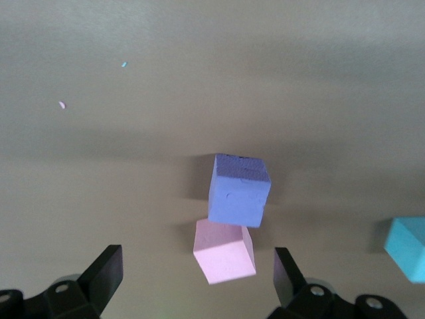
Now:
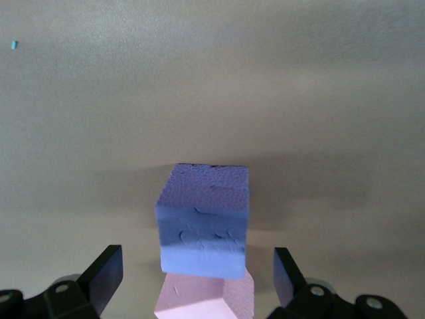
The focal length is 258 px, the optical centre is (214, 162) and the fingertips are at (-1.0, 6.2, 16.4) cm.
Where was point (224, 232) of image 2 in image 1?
[254, 195]
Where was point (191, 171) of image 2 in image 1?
[229, 159]
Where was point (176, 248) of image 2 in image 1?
[222, 204]
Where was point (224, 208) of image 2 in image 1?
[257, 180]
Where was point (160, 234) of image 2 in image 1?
[215, 194]
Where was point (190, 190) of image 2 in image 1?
[233, 169]
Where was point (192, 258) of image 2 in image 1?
[230, 211]
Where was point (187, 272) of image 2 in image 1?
[224, 220]
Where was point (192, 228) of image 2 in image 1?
[235, 192]
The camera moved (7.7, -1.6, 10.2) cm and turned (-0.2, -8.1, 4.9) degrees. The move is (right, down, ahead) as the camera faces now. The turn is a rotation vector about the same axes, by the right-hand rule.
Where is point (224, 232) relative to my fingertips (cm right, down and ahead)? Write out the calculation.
In image 1: (254, 195)
Lens distortion: small
Without the rotation = (254, 195) rotated by (0.2, 8.1, -4.9) degrees = (295, 190)
Parallax in x = 295 − 224 = 71 px
Pixels from centre = 295 − 214 = 81 px
Depth = (focal length × move right − pixels from centre × move ahead) ÷ parallax = (258 × 7.7 − 81 × 10.2) ÷ 71 = (1986.6 − 826.2) ÷ 71 = 1160.4 ÷ 71 = 16.3 cm
Right of the camera = (x − centre x) × depth ÷ focal length = (224 − 214) × 16.3 ÷ 258 = 0.6 cm
Down from the camera = (y − centre y) × depth ÷ focal length = (232 − 162) × 16.3 ÷ 258 = 4.4 cm
From the fingertips = (right, down, depth) − fingertips = (0.6, 4.4, 16.3) − (-1.0, 6.2, 16.4) = (1.6, -1.8, -0.1) cm
Would the fingertips close on that exact spot? maybe
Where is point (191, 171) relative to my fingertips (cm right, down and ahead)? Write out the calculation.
In image 1: (229, 159)
Lens distortion: small
Without the rotation = (229, 159) rotated by (0.2, 8.1, -4.9) degrees = (266, 155)
Parallax in x = 266 − 191 = 75 px
Pixels from centre = 266 − 214 = 52 px
Depth = (focal length × move right − pixels from centre × move ahead) ÷ parallax = (258 × 7.7 − 52 × 10.2) ÷ 75 = (1986.6 − 530.4) ÷ 75 = 1456.2 ÷ 75 = 19.4 cm
Right of the camera = (x − centre x) × depth ÷ focal length = (191 − 214) × 19.4 ÷ 258 = -1.7 cm
Down from the camera = (y − centre y) × depth ÷ focal length = (171 − 162) × 19.4 ÷ 258 = 0.7 cm
From the fingertips = (right, down, depth) − fingertips = (-1.7, 0.7, 19.4) − (-1.0, 6.2, 16.4) = (-0.7, -5.5, 3.0) cm
Would the fingertips close on that exact spot? no
